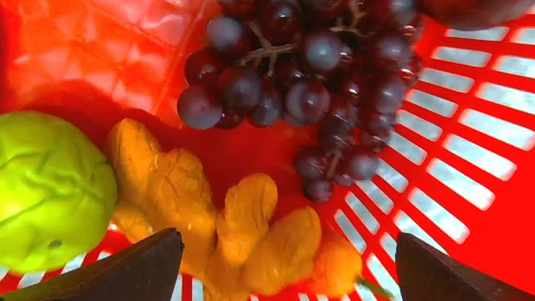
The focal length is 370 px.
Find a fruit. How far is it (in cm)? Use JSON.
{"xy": [58, 180], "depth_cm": 15.5}
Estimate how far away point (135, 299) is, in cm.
10.7
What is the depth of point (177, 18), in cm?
19.2
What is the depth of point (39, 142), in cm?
15.5
